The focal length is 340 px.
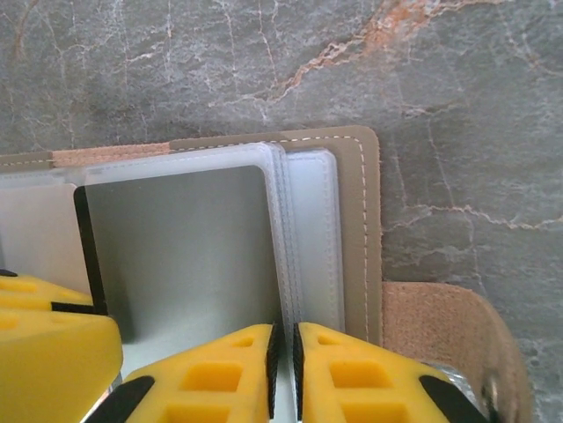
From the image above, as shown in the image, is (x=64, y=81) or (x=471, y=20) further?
(x=64, y=81)

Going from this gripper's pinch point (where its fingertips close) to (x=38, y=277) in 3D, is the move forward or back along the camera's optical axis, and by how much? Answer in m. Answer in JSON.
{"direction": "forward", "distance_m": 0.023}

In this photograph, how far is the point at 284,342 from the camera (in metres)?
0.093

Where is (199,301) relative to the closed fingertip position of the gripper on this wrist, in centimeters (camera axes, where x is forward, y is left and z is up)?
(0.3, 2.4, 0.9)

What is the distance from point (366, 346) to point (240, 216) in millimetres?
43

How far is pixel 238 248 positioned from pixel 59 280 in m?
0.068

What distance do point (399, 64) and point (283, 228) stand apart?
49 mm

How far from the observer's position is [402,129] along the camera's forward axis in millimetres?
84

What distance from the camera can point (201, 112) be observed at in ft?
0.330

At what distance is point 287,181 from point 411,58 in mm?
42

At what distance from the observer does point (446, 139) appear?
0.082 m

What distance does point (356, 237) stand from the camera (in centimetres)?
8.8

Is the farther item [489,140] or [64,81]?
[64,81]

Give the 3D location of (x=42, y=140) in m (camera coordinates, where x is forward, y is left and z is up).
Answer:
(0.121, 0.086, 0.024)

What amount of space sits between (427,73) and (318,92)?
0.026 m

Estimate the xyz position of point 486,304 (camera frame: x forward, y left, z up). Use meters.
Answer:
(0.084, -0.050, -0.024)

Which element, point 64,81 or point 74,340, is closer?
point 74,340

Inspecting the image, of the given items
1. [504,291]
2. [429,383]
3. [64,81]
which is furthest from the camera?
[64,81]

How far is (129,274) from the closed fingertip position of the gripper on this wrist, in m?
0.048

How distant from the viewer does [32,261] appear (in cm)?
11.5

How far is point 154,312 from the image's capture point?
0.326 feet

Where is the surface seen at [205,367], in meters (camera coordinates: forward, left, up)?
(0.069, 0.016, -0.032)

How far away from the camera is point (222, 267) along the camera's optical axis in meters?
0.093

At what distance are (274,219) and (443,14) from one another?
0.203 feet

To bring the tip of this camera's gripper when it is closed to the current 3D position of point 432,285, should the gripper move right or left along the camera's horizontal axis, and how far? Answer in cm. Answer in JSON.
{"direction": "right", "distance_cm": 3.7}

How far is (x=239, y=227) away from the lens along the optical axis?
9.0cm

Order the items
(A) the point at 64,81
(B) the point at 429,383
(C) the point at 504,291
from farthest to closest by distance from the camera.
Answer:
1. (A) the point at 64,81
2. (C) the point at 504,291
3. (B) the point at 429,383
